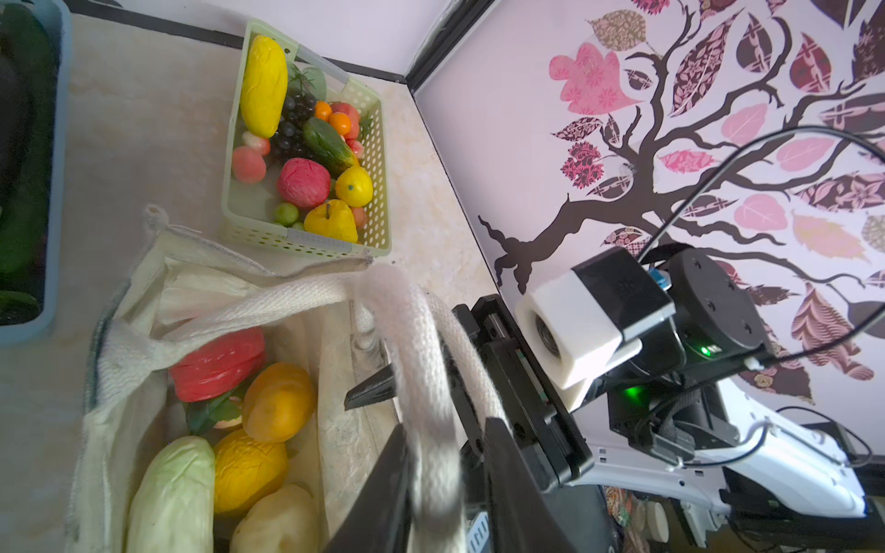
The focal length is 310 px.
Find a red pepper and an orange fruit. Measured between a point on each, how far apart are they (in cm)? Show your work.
Red pepper: pixel (218, 364), depth ≈ 27.7 cm
Orange fruit: pixel (278, 402), depth ≈ 27.7 cm
Offset in the image plane ≈ 6.2 cm
Depth offset = 27.7 - 27.7 = 0.0 cm
Distance = √(offset in the image plane² + depth offset²) = √(6.2² + 0.0²) = 6.2 cm
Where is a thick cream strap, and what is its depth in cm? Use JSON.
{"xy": [421, 335], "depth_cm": 9.4}
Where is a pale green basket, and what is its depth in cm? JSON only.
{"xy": [307, 240], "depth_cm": 37.4}
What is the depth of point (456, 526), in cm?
7.7
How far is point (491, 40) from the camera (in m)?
0.690
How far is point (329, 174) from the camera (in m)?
0.489
